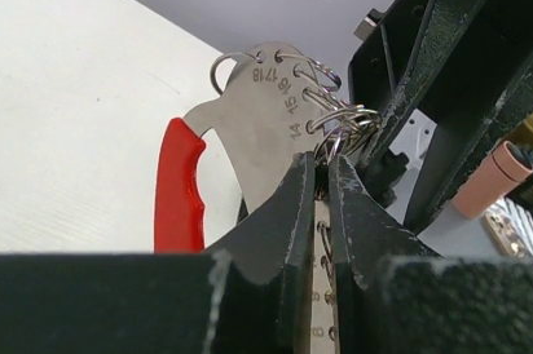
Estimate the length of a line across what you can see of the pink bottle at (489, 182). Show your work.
Actual size ≈ 14.0 cm
Endpoints: (458, 211), (521, 154)
Size in the image = √((521 − 458)² + (211 − 154)²) = 85 px
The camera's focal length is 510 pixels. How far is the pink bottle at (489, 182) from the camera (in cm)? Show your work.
Distance from the camera = focal length × actual size / size in the image = 510 × 14.0 / 85 = 84.0 cm
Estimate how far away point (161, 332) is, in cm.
3.1
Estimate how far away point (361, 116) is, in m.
0.17
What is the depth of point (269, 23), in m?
0.77
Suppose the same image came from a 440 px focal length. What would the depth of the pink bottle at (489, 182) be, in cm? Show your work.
Distance from the camera = focal length × actual size / size in the image = 440 × 14.0 / 85 = 72.5 cm
